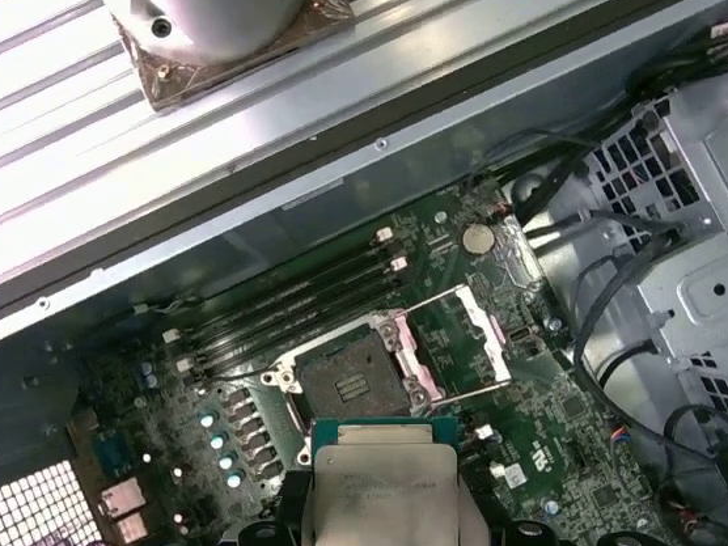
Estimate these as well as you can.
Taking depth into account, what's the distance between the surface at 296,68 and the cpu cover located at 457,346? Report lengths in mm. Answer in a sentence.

The direct distance between the surface at 296,68 and the cpu cover located at 457,346 works out to 227 millimetres.

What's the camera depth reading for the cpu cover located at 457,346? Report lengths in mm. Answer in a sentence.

The range from the camera to the cpu cover located at 457,346 is 332 millimetres.

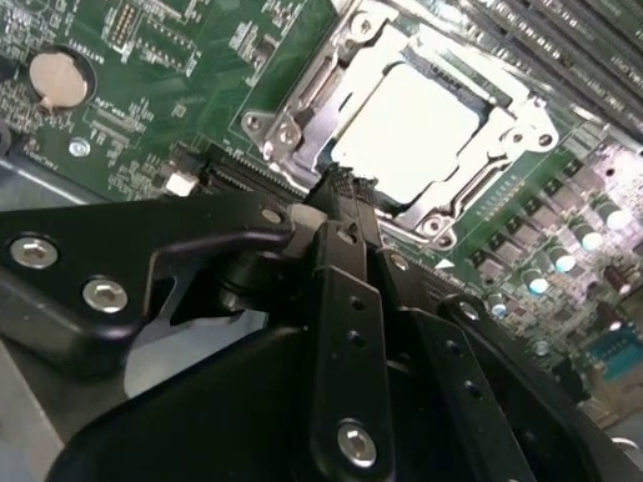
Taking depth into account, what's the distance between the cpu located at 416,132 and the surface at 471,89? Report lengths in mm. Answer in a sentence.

The direct distance between the cpu located at 416,132 and the surface at 471,89 works out to 23 millimetres.

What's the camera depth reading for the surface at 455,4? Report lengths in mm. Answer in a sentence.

The range from the camera to the surface at 455,4 is 159 millimetres.

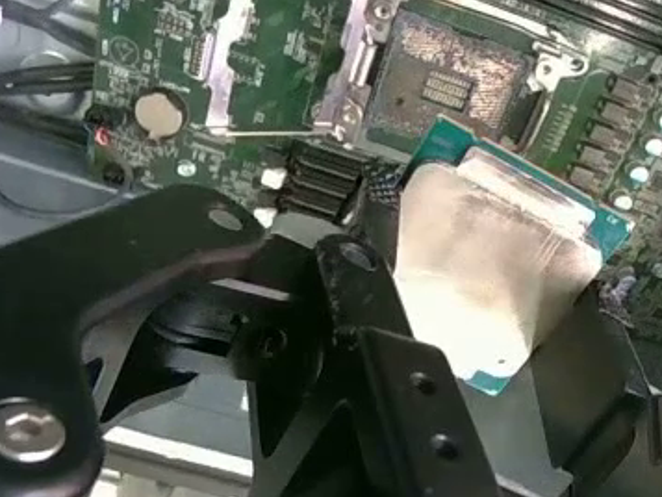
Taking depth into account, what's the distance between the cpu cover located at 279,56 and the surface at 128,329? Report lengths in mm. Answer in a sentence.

The direct distance between the cpu cover located at 279,56 and the surface at 128,329 works out to 242 millimetres.

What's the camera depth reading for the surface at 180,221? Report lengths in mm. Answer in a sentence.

The range from the camera to the surface at 180,221 is 102 millimetres.

